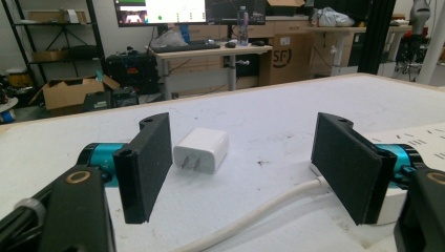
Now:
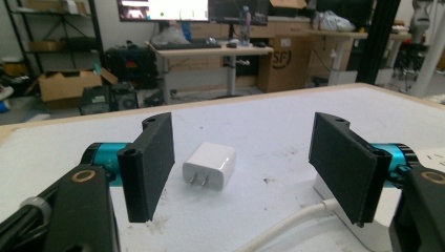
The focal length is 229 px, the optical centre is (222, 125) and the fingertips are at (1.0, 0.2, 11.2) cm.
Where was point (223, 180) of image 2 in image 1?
[214, 162]
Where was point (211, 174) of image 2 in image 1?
[202, 157]
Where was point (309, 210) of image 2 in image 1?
[302, 186]
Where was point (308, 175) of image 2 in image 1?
[304, 157]
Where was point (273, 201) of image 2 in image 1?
[267, 181]
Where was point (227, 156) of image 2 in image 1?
[219, 139]
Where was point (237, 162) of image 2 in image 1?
[231, 147]
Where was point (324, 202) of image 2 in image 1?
[319, 178]
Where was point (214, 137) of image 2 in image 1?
[208, 125]
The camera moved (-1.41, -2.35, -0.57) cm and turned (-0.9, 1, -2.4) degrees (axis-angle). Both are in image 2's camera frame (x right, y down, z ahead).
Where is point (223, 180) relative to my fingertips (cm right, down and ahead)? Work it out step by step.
Same point in image 1: (214, 162)
Lens distortion: small
With the camera's turn undone = (214, 162) rotated by (0.9, -1, 2.4) degrees = (209, 158)
Parallax in y = 158 − 180 = -22 px
Pixels from centre = 158 − 125 = 33 px
Depth = (focal length × move down − pixels from centre × move ahead) / parallax = (229 × (-2.35) − 33 × (-0.57)) / (-22) = (-538.15 − (-18.81)) / (-22) = -519.34 / (-22) = 23.6 cm
Right of the camera = (x − centre x) × depth / focal length = (223 − 222) × 23.6 / 229 = 0.1 cm
Down from the camera = (y − centre y) × depth / focal length = (180 − 125) × 23.6 / 229 = 5.7 cm
Offset = (right, down, depth) − fingertips = (0.1, 5.7, 23.6) − (1.0, 0.2, 11.2) = (-0.9, 5.5, 12.4) cm
Between the fingers? no
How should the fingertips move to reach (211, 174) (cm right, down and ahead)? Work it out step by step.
Same point in image 1: (202, 157)
Lens distortion: small
With the camera's turn undone = (202, 157) rotated by (0.9, -1, 2.4) degrees = (197, 152)
Parallax in y = 152 − 174 = -22 px
Pixels from centre = 152 − 125 = 27 px
Depth = (focal length × move down − pixels from centre × move ahead) / parallax = (229 × (-2.35) − 27 × (-0.57)) / (-22) = (-538.15 − (-15.39)) / (-22) = -522.76 / (-22) = 23.8 cm
Right of the camera = (x − centre x) × depth / focal length = (211 − 222) × 23.8 / 229 = -1.1 cm
Down from the camera = (y − centre y) × depth / focal length = (174 − 125) × 23.8 / 229 = 5.1 cm
Offset = (right, down, depth) − fingertips = (-1.1, 5.1, 23.8) − (1.0, 0.2, 11.2) = (-2.1, 4.9, 12.6) cm
Between the fingers? no
